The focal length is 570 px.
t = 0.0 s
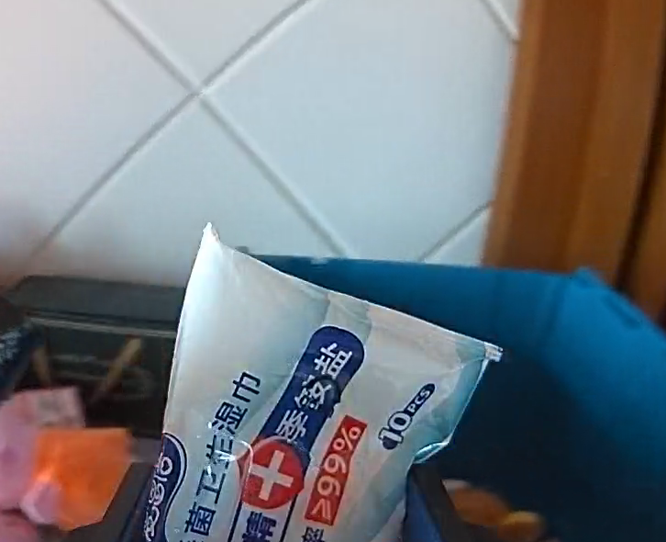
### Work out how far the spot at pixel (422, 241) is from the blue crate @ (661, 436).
19.8 in

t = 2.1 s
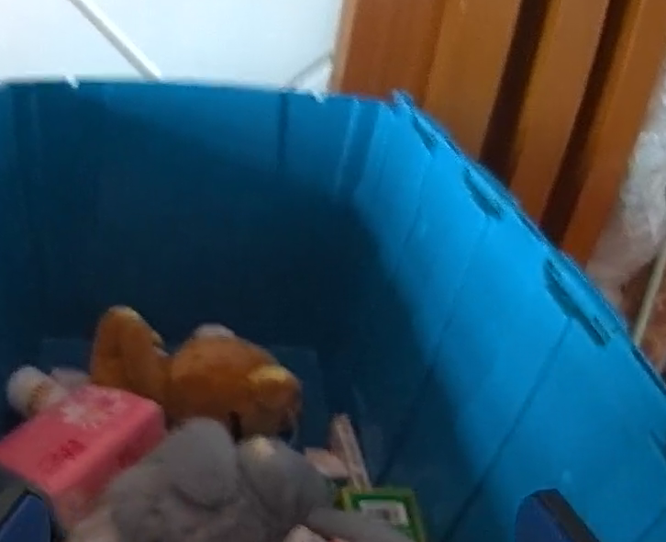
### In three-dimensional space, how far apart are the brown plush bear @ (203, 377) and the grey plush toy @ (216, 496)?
6.4 in

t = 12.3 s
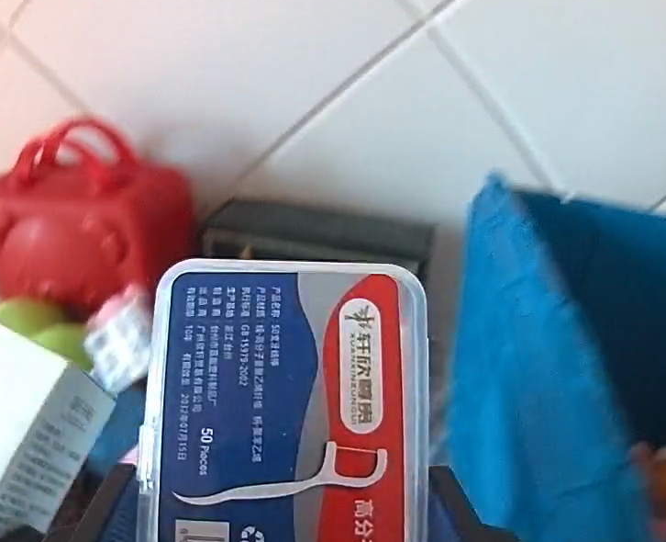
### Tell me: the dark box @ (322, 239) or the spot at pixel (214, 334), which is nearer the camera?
the spot at pixel (214, 334)

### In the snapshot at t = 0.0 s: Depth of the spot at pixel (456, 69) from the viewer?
31.0 in

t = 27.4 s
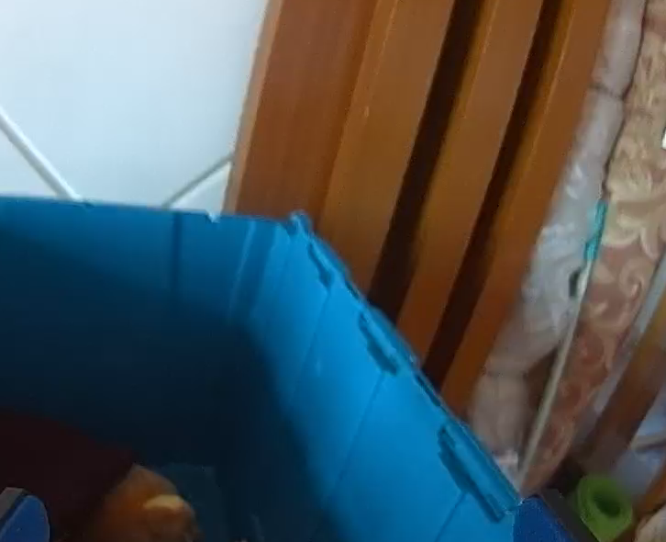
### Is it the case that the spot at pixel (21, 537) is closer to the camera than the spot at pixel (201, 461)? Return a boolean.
true

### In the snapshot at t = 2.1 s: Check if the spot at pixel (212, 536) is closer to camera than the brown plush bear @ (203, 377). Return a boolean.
true

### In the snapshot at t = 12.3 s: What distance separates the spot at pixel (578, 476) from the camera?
7.3 in

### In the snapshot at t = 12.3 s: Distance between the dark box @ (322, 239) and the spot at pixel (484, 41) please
13.3 in

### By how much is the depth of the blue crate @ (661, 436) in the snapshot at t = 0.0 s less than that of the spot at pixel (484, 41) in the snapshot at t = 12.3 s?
9.4 in

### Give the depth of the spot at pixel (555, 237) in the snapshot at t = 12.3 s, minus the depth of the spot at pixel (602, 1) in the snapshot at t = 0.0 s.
-6.6 in

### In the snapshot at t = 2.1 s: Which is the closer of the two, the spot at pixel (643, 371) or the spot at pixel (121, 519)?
the spot at pixel (643, 371)

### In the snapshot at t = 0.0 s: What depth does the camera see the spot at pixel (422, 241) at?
34.5 in

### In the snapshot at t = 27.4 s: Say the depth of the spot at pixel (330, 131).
27.5 in

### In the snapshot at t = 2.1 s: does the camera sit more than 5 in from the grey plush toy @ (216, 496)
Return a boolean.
true

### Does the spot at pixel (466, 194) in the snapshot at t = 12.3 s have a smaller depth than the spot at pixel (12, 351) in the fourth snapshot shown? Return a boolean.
false

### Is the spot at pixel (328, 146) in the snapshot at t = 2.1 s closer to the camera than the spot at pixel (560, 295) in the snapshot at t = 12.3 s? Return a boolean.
false

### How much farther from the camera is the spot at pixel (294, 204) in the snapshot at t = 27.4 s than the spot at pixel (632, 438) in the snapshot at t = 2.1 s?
20.6 in

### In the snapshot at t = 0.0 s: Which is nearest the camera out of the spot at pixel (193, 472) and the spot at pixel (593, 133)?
the spot at pixel (193, 472)

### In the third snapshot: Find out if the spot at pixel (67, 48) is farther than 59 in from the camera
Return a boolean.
false

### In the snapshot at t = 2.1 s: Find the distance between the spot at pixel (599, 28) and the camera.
26.5 in

